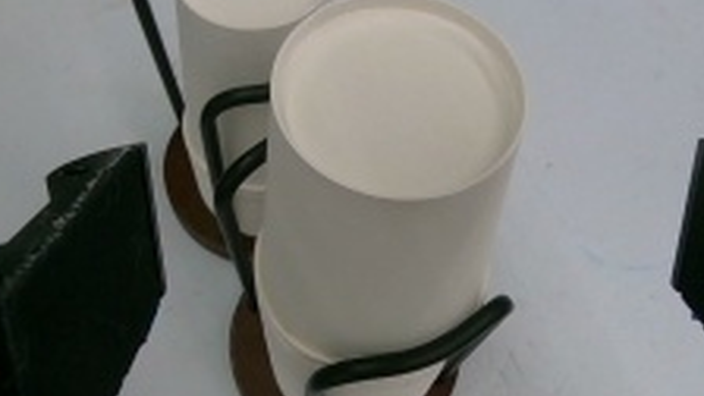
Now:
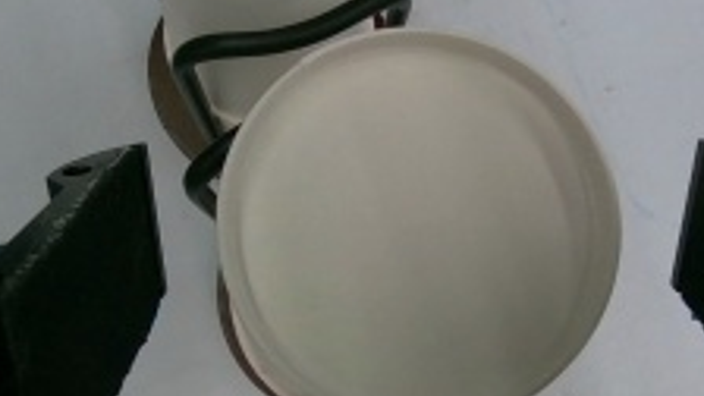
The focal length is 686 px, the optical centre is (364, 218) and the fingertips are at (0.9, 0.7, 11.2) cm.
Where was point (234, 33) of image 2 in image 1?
[247, 86]
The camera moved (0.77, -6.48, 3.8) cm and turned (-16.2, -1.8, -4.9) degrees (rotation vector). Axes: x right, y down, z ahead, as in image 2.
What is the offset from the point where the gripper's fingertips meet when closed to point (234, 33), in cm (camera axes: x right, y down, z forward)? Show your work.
In image 1: (247, 86)
Lens distortion: small
With the camera's turn undone = (247, 86) rotated by (16.2, 1.8, 4.9) degrees = (280, -142)
Shift in y = -142 - 33 = -175 px
Pixels from centre = -142 - 218 = -360 px
Depth = (focal length * move down - pixels from centre * move ahead) / shift = (686 * (-6.48) - (-360) * 3.8) / (-175) = (-4445.28 - (-1368)) / (-175) = -3077.28 / (-175) = 17.6 cm
Right of the camera = (x - centre x) * depth / focal length = (234 - 364) * 17.6 / 686 = -3.3 cm
Down from the camera = (y - centre y) * depth / focal length = (33 - 218) * 17.6 / 686 = -4.7 cm
From the fingertips = (right, down, depth) - fingertips = (-3.3, -4.7, 17.6) - (0.9, 0.7, 11.2) = (-4.2, -5.4, 6.4) cm
Between the fingers? no
